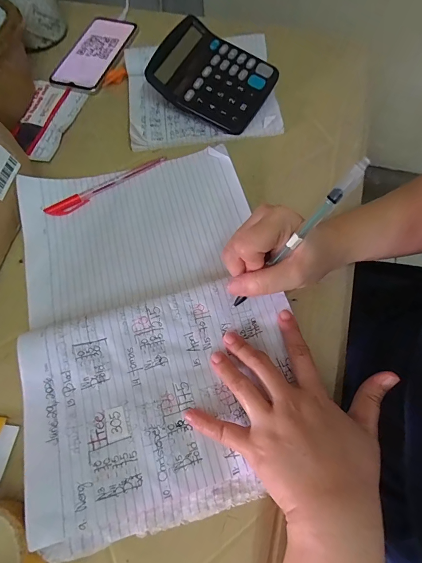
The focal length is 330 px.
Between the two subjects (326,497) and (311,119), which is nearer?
(326,497)

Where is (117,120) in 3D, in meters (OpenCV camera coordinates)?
(-0.123, -0.211, 0.461)

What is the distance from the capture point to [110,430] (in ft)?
0.897

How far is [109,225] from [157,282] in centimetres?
9.5

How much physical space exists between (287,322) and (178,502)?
0.568 ft

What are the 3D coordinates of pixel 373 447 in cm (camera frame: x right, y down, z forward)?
(11.9, 12.3, 22.7)

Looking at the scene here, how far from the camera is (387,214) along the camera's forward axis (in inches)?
12.26

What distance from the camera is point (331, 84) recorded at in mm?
488

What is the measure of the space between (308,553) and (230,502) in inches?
3.08

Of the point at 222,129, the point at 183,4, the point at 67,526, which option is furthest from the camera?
the point at 183,4

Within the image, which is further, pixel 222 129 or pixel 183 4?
pixel 183 4

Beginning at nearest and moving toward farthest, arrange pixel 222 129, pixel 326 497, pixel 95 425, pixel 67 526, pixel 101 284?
pixel 326 497
pixel 67 526
pixel 95 425
pixel 101 284
pixel 222 129

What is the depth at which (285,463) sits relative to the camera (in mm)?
218

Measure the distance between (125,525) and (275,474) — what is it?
126mm

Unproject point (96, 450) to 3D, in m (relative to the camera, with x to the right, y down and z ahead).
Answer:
(-0.093, 0.138, 0.265)

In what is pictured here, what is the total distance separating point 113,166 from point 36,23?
0.260 meters

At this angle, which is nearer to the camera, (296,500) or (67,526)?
(296,500)

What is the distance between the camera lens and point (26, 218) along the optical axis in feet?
1.264

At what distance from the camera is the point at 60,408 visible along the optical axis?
28.1cm

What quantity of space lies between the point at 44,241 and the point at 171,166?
0.172 metres

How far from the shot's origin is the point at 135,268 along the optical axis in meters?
0.359

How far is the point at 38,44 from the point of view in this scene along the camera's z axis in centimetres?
53.3

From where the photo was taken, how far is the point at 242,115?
1.416 ft
